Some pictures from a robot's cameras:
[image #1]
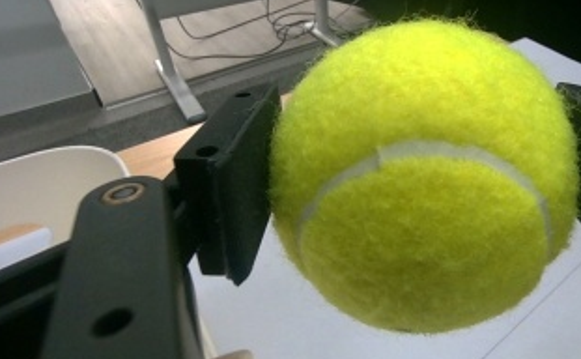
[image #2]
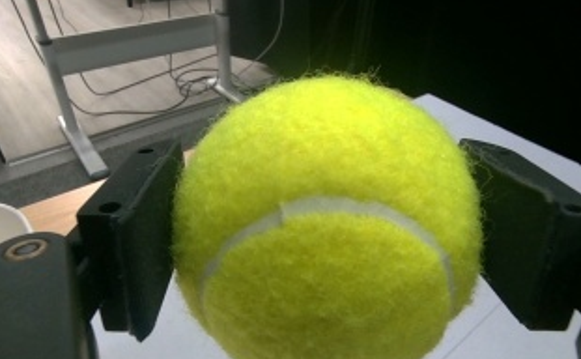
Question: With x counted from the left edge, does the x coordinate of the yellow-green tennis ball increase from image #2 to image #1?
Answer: yes

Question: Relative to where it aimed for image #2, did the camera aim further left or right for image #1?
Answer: left

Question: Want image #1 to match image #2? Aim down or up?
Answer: up

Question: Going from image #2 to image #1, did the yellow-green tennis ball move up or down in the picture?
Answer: up

